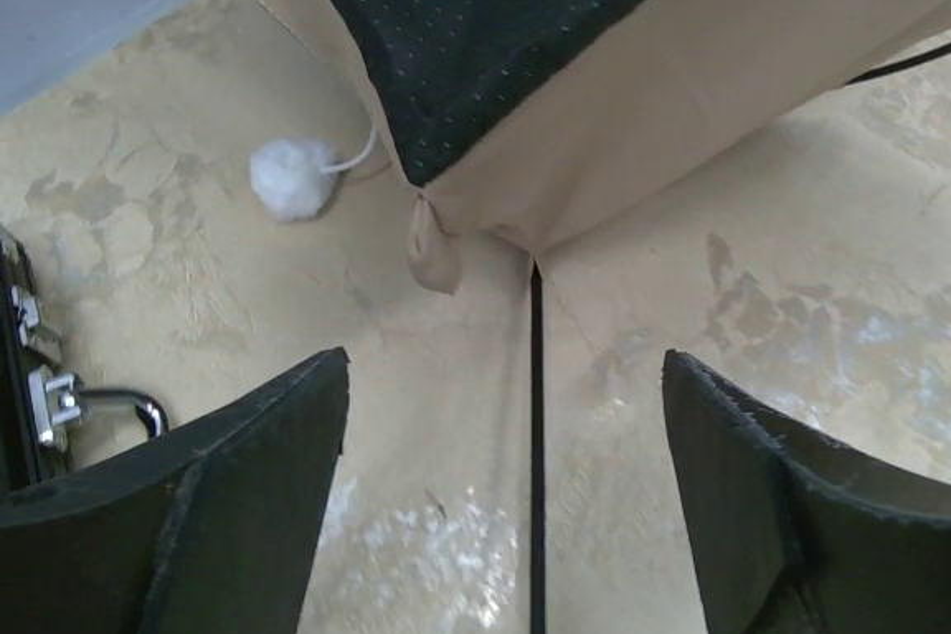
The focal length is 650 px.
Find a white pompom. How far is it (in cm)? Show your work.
Position in the image: (291, 179)
Edge pixels: (251, 180), (335, 180)
Size in the image = 335 - 251 = 84 px
Real size ≈ 4.2 cm
Depth = focal length × real size / size in the image = 650 × 4.2 / 84 = 32.5 cm
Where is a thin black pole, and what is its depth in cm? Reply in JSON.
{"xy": [537, 615], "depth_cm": 25.2}
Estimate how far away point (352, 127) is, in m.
0.37
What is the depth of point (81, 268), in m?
0.31
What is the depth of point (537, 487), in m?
0.28
